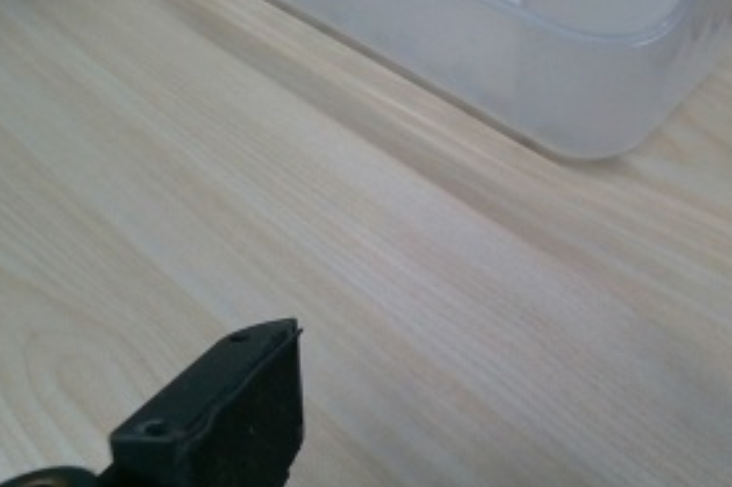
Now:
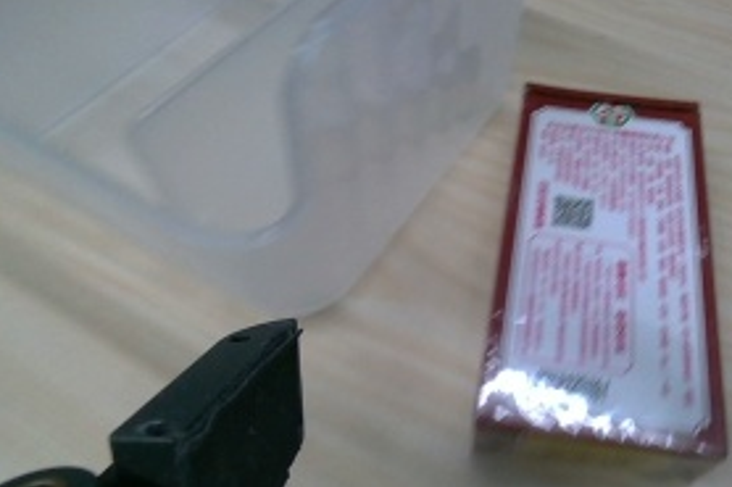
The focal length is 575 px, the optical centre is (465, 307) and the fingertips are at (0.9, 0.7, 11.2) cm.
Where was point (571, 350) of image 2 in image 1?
out of view
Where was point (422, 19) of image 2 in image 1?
out of view
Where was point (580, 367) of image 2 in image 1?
out of view
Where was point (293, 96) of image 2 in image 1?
out of view
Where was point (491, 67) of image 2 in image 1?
out of view
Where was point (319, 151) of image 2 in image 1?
out of view
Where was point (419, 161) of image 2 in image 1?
[713, 35]
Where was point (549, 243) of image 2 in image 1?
out of view
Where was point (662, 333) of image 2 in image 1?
out of view
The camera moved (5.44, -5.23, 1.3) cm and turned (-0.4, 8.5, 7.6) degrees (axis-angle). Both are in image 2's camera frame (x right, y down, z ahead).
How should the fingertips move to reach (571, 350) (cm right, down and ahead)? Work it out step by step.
In image 1: out of view, so can't triangulate
Depth by eye ≈ 14.5 cm
Right of the camera = (x − centre x) × depth / focal length = (571 − 465) × 14.5 / 575 = 2.7 cm
Down from the camera = (y − centre y) × depth / focal length = (350 − 307) × 14.5 / 575 = 1.1 cm
Offset = (right, down, depth) − fingertips = (2.7, 1.1, 14.5) − (0.9, 0.7, 11.2) = (1.8, 0.4, 3.3) cm
Between the fingers? no
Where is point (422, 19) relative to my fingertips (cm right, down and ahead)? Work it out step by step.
In image 1: out of view, so can't triangulate
Depth by eye ≈ 15.3 cm
Right of the camera = (x − centre x) × depth / focal length = (422 − 465) × 15.3 / 575 = -1.1 cm
Down from the camera = (y − centre y) × depth / focal length = (19 − 307) × 15.3 / 575 = -7.7 cm
Offset = (right, down, depth) − fingertips = (-1.1, -7.7, 15.3) − (0.9, 0.7, 11.2) = (-2.0, -8.4, 4.1) cm
Between the fingers? no
